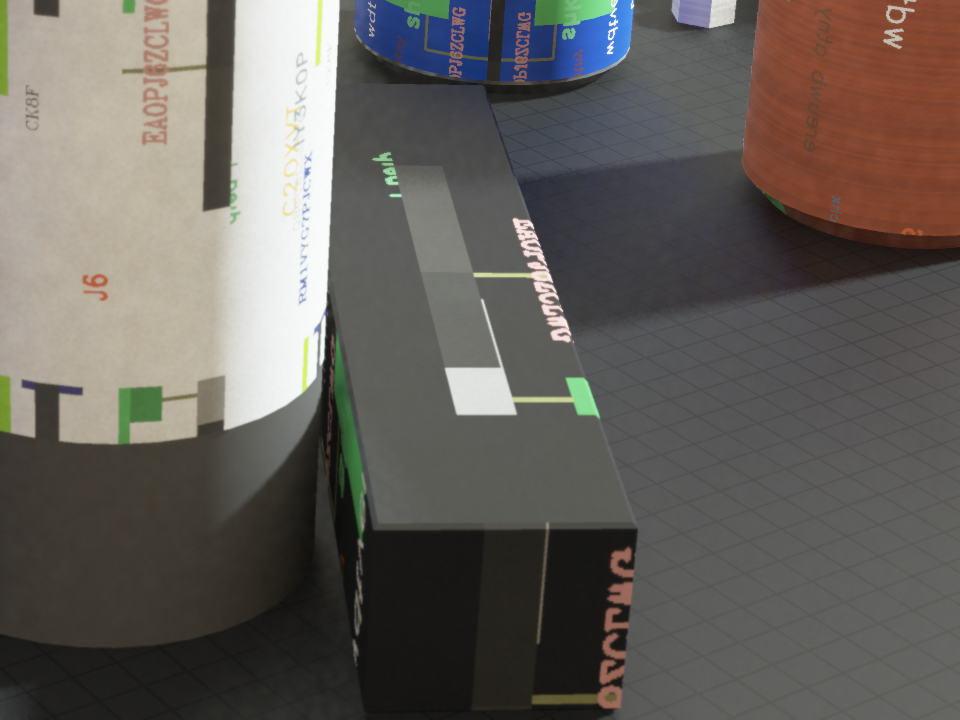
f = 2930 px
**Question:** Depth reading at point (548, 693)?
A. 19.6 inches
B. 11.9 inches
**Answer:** A.

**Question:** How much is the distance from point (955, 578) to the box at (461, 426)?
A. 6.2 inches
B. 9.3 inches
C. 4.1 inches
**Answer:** C.

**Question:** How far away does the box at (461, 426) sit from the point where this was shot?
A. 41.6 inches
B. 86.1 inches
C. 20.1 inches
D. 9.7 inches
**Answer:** C.

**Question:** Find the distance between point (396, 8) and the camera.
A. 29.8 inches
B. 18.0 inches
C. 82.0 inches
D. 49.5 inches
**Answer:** A.

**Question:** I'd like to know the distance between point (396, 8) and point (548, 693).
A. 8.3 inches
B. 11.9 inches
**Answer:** B.

